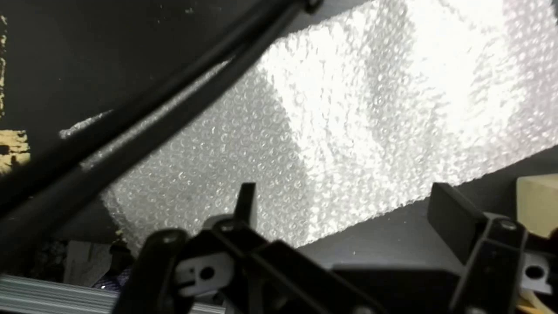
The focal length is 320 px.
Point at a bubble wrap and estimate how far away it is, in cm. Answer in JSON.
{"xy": [396, 99], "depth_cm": 34.3}
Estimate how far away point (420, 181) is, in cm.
36.0
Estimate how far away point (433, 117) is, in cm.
34.9
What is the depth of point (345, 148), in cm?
34.8
